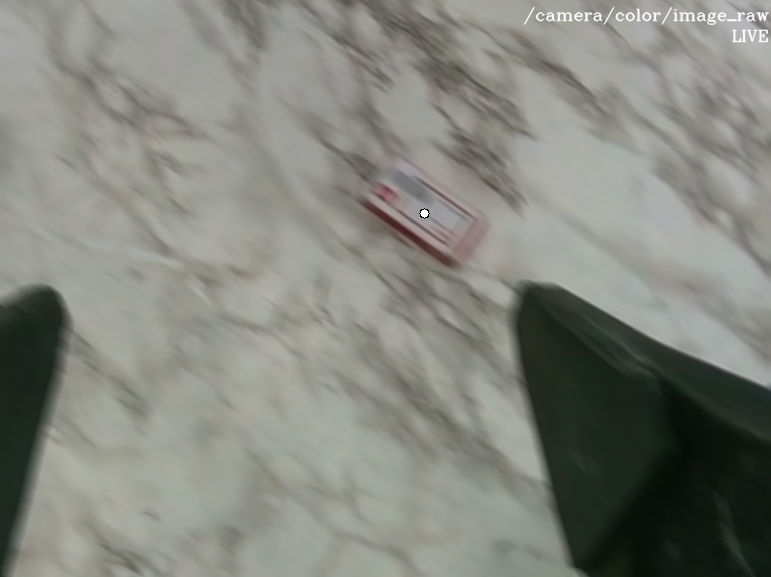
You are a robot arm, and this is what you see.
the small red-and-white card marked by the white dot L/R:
right
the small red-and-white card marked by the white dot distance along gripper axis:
217 mm
